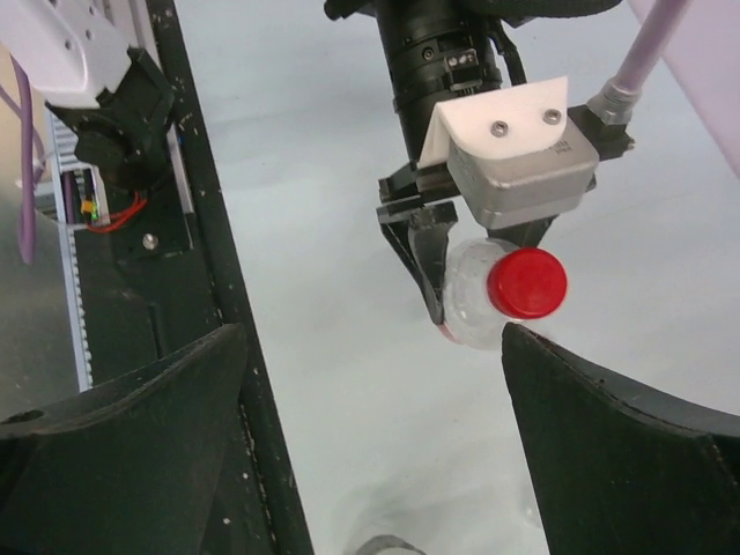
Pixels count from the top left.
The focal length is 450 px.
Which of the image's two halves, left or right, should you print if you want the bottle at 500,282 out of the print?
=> left
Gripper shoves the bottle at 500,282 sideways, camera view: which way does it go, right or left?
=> right
